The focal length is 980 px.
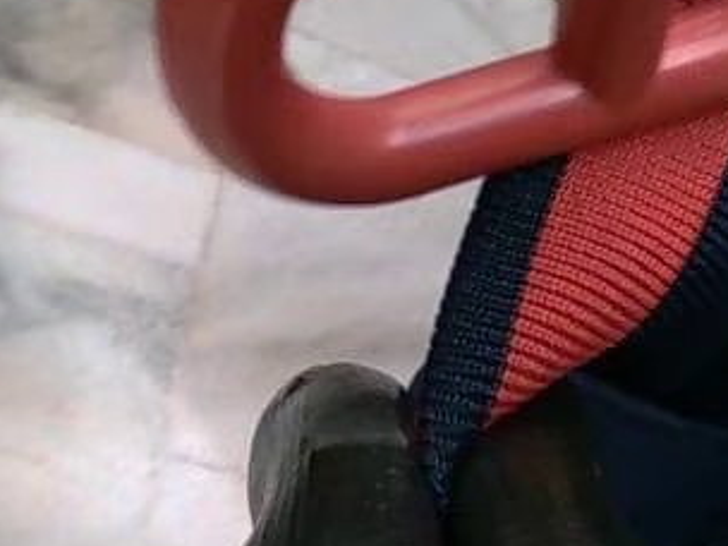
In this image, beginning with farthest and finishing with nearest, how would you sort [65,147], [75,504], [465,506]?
[65,147]
[75,504]
[465,506]

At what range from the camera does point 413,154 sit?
73 millimetres

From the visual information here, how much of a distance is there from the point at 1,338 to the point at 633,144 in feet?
2.678

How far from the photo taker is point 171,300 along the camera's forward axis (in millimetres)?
865

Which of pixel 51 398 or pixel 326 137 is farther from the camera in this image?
pixel 51 398

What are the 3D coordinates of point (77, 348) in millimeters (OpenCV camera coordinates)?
(-247, 66, 825)

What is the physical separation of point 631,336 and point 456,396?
1.6 cm

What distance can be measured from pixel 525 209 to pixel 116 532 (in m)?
0.733

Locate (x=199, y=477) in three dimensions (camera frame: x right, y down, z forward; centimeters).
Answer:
(-13.5, 16.9, 78.1)

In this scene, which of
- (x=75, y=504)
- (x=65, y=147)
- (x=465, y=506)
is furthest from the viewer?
(x=65, y=147)

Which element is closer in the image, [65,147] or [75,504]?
[75,504]

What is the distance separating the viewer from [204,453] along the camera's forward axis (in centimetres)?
79.1

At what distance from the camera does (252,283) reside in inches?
35.00

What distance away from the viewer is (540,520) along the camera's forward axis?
6.2 centimetres

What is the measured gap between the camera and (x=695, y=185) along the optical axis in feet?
0.244

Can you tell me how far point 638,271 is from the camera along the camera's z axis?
0.074 meters

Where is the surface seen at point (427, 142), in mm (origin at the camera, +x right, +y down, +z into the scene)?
(5, -10, 72)

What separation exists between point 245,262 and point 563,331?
2.749 feet

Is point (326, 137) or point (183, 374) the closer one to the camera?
point (326, 137)

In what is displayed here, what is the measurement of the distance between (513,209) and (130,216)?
0.868 metres

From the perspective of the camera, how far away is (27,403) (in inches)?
31.10

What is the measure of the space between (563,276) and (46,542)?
0.738 meters

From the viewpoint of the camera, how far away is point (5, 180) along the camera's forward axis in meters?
0.907
